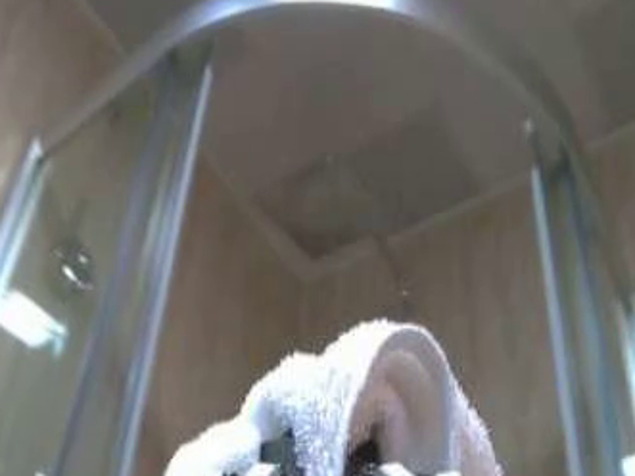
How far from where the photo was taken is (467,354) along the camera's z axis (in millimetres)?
1444

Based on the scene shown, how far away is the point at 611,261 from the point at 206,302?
2.853 ft

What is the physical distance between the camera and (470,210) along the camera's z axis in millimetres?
1611

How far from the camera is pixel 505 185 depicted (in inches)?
61.69

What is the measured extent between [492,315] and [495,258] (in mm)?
120

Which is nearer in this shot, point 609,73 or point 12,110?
point 12,110

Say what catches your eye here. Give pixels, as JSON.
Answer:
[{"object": "towel", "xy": [376, 405]}]

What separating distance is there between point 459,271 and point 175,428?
2.391 ft

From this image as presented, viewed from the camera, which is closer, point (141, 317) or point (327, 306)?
point (141, 317)

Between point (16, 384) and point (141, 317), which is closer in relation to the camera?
point (141, 317)

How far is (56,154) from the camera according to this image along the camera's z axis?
114.3 centimetres

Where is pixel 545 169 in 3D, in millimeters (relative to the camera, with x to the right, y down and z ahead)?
(366, -81, 1027)

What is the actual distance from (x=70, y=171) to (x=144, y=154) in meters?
0.331

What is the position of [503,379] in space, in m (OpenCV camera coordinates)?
(0.398, 0.228, 1.360)

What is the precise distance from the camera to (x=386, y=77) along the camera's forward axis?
1.410m

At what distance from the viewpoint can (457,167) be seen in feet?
5.048

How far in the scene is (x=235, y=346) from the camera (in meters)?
1.533

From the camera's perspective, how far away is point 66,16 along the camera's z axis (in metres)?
1.345
